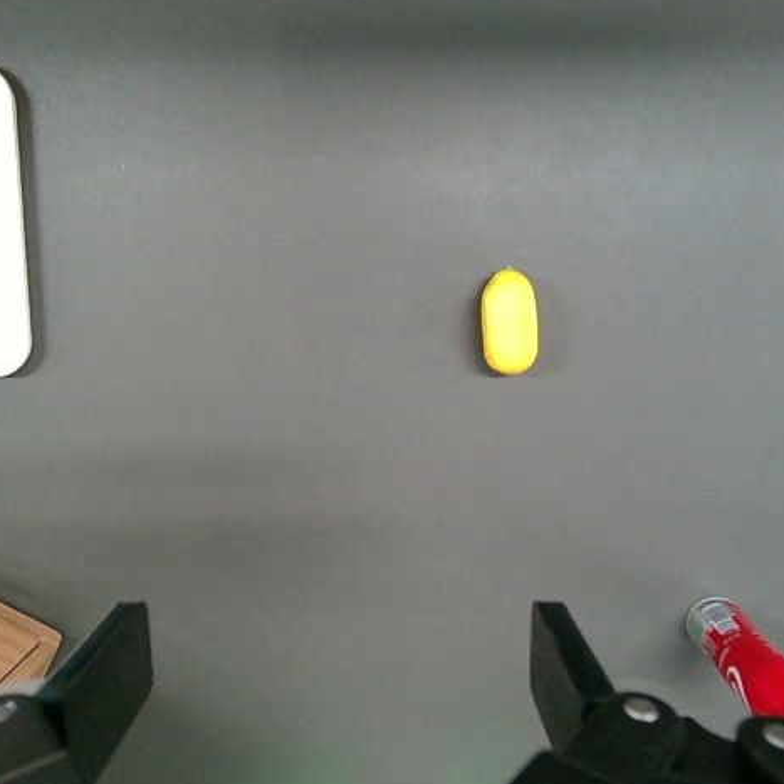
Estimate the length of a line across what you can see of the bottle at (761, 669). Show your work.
Actual span: about 4.8 cm
Edge pixels: (737, 692), (780, 651)
Span in the image = sqrt((780 - 737)^2 + (692 - 651)^2) = 59 px
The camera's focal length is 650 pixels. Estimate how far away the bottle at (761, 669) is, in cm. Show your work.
Distance from the camera = focal length * actual span / span in the image = 650 * 4.8 / 59 = 52.9 cm
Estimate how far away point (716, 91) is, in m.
0.52
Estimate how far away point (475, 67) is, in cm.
52.1
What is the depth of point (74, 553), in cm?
60.5
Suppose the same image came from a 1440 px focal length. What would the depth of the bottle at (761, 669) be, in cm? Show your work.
Distance from the camera = focal length * actual span / span in the image = 1440 * 4.8 / 59 = 117.2 cm
